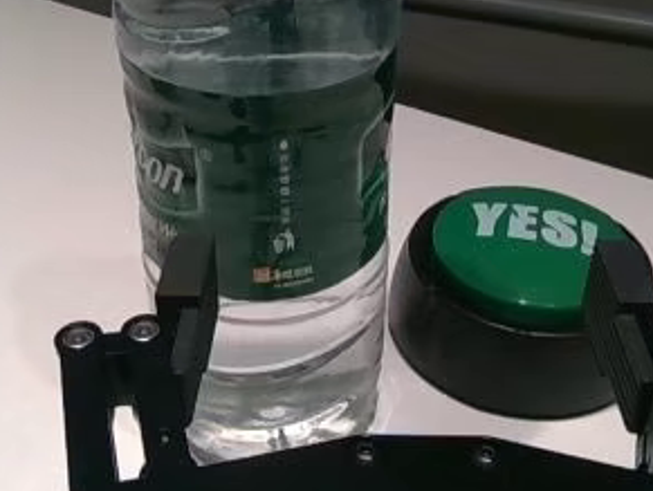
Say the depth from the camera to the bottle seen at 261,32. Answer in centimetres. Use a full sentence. Seen from the camera, the bottle seen at 261,32 lies at a depth of 15.8 centimetres.
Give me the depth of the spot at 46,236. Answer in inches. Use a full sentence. Relative to the camera, the spot at 46,236 sits at a depth of 12.3 inches.
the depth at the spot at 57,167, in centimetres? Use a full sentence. The spot at 57,167 lies at roughly 34.9 centimetres from the camera.
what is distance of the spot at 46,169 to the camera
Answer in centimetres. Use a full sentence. The spot at 46,169 appears at a camera distance of 34.7 centimetres.
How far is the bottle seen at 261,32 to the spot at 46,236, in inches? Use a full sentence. The Euclidean distance from the bottle seen at 261,32 to the spot at 46,236 measures 7.1 inches.
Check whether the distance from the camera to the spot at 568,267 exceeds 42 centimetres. nope
